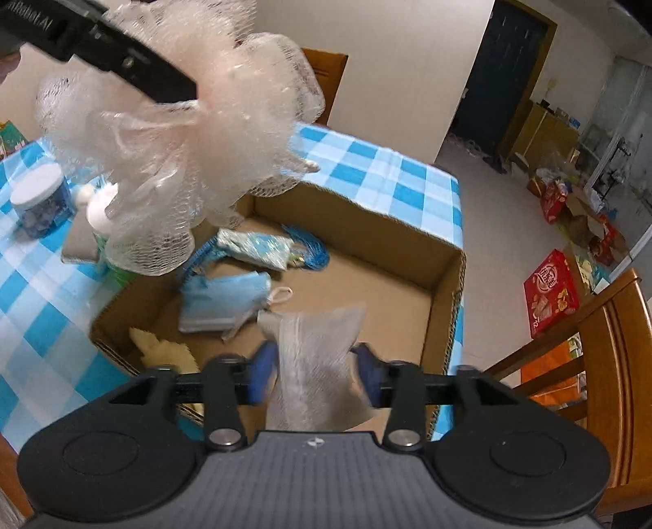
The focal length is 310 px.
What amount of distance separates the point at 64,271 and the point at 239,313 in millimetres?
249

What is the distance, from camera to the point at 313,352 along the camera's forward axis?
0.472ft

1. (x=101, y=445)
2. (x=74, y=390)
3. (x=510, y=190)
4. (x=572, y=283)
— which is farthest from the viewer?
(x=510, y=190)

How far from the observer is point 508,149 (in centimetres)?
275.5

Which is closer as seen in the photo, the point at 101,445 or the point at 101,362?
the point at 101,445

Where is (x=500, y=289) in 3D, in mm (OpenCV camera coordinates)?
(1019, 54, 1467)

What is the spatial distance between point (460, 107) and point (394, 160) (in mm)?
3276

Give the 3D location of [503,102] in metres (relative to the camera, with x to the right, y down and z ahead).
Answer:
(2.198, -2.081, 2.608)

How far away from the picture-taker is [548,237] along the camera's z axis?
1.969 meters

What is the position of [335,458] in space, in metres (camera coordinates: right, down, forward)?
(0.004, 0.037, 0.055)

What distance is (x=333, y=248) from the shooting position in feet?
1.151

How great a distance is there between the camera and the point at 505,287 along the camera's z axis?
148.7cm

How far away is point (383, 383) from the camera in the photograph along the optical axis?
10.4cm

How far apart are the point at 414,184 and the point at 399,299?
11.03 inches

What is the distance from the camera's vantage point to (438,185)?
1.730 ft

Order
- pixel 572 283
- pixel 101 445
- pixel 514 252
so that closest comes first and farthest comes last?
1. pixel 101 445
2. pixel 572 283
3. pixel 514 252

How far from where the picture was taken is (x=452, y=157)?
8.051 ft

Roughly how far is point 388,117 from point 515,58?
2.290 m

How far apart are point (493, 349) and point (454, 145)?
231.6 centimetres

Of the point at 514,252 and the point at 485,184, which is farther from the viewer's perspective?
the point at 485,184

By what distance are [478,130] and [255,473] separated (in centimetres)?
398.8

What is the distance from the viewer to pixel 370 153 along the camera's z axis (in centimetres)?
55.1
